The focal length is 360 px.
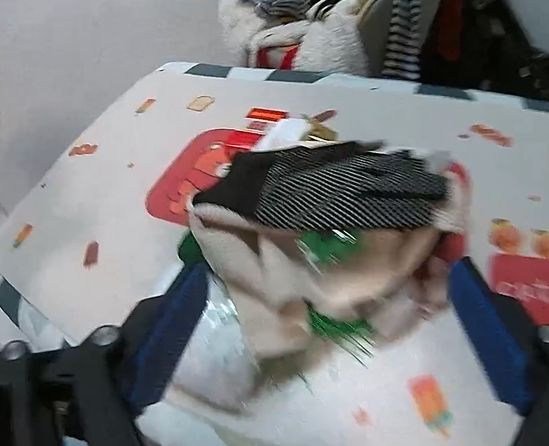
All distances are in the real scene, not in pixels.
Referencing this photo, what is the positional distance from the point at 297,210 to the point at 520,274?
0.722 ft

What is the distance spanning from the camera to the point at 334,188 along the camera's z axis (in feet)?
0.816

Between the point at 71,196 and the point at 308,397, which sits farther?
the point at 71,196

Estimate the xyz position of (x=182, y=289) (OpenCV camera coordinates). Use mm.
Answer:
(-27, 20, 100)

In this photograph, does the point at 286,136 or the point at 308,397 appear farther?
the point at 286,136

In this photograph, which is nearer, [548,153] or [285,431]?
[285,431]

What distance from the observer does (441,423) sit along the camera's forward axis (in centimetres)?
21.7

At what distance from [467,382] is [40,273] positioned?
0.479m

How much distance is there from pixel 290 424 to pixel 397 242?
0.535 ft

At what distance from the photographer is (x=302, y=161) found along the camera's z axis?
0.917 feet

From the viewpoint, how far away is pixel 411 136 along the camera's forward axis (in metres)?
0.432

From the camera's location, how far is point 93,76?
3.317 feet

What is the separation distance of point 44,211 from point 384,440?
0.520 metres

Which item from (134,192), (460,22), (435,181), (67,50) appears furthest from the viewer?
(67,50)

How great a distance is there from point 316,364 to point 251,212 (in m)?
0.133

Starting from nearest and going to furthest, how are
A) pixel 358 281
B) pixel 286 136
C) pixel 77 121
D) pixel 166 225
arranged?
pixel 358 281 < pixel 286 136 < pixel 166 225 < pixel 77 121

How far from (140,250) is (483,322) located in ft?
1.211

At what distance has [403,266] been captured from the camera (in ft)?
0.805

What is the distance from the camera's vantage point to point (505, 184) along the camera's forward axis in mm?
346

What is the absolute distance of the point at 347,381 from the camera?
10.14 inches

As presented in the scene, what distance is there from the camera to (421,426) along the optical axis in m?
0.219

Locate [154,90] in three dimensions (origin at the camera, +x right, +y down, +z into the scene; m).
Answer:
(-0.243, -0.248, 0.635)

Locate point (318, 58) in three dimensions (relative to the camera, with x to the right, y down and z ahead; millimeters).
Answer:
(86, -347, 693)
